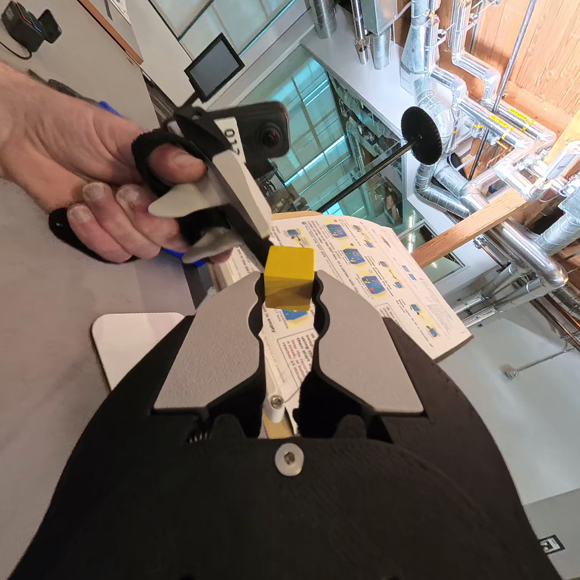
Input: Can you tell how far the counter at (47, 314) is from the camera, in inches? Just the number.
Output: 10.7
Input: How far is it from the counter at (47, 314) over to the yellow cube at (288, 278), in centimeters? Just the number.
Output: 31.1
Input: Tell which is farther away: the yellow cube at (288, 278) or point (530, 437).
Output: point (530, 437)
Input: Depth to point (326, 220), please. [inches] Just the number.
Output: 16.9
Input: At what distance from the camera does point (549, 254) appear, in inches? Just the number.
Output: 94.2
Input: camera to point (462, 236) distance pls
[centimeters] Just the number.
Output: 239.7
